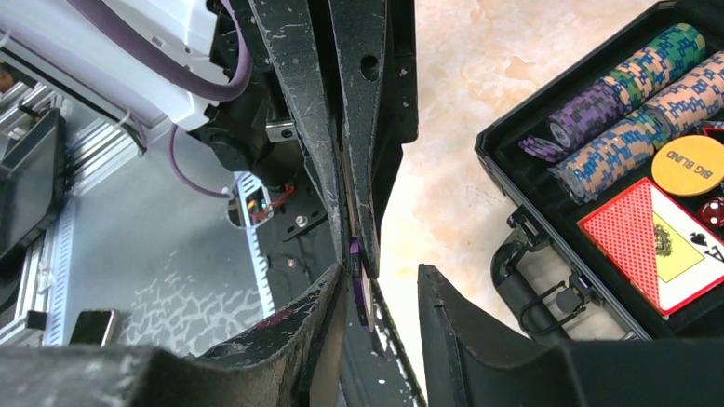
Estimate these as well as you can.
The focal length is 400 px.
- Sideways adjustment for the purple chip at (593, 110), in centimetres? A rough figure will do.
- Right: 17 centimetres.
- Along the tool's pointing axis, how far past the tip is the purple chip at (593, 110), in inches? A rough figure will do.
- 8 inches.
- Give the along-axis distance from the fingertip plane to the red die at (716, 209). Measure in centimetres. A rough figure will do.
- 11 centimetres.
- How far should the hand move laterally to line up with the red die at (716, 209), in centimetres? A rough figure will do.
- Right: 24 centimetres.
